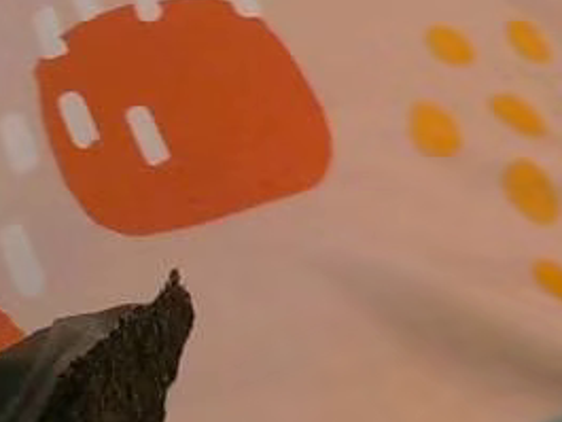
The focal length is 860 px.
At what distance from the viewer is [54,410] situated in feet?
0.243

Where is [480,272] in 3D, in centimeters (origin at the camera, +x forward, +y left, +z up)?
(19.1, -4.5, -1.4)

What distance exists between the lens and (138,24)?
225 millimetres

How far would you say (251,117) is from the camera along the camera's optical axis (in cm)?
20.7

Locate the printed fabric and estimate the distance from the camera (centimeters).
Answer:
(166, 111), 21.0 centimeters

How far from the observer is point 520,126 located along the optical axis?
215mm

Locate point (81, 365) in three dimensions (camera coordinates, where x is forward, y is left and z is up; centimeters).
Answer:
(8.1, 1.8, -1.4)

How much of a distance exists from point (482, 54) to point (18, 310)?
13.3 cm

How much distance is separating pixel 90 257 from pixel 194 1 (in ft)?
0.245

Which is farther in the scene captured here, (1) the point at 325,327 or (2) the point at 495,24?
(2) the point at 495,24

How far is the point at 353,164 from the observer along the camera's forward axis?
0.660ft

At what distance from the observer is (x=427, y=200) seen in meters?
0.198

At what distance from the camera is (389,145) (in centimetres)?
20.5

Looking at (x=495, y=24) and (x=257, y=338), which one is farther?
(x=495, y=24)

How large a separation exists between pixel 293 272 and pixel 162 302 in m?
0.082

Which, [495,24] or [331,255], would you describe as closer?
[331,255]

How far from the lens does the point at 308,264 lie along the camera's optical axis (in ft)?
0.622
